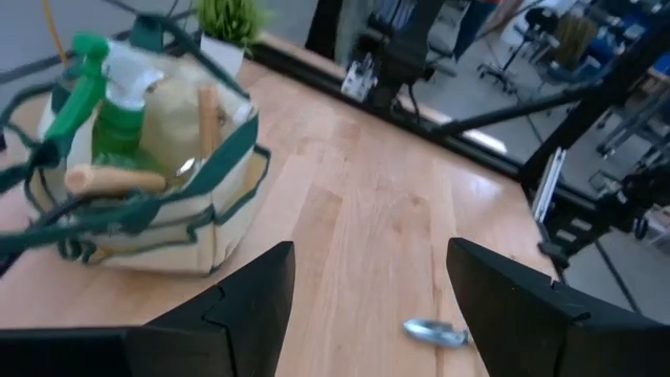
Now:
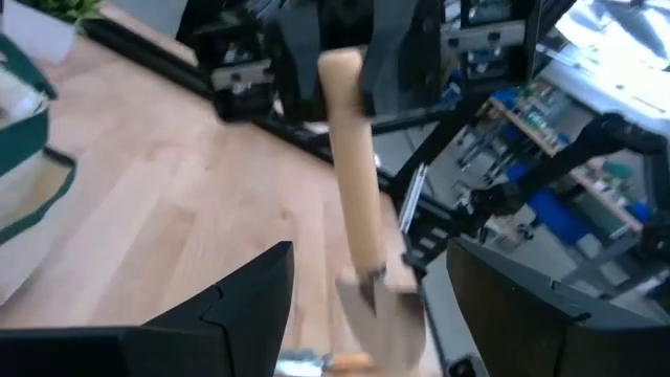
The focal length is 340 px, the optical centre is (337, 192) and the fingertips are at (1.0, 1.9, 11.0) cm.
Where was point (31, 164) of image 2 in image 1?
[248, 156]
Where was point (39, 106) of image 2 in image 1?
[250, 112]
